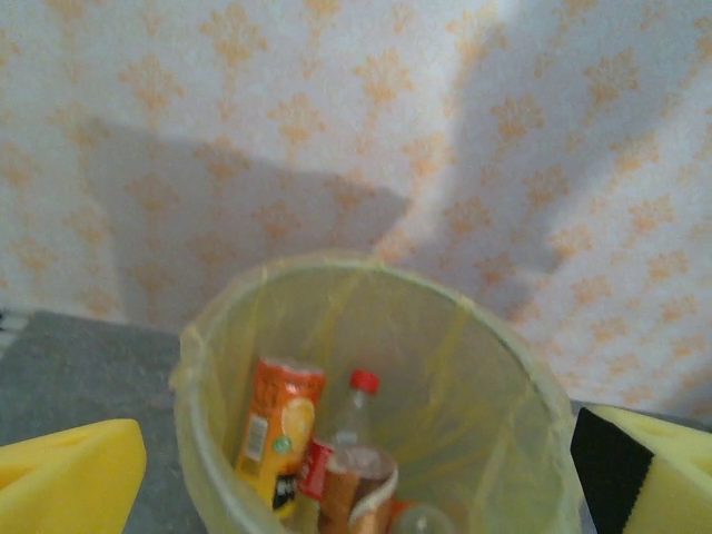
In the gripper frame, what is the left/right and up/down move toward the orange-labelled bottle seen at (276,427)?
Left: 6.6 centimetres, down: 20.8 centimetres.
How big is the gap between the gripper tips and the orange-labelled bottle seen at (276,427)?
About 29.6 centimetres.
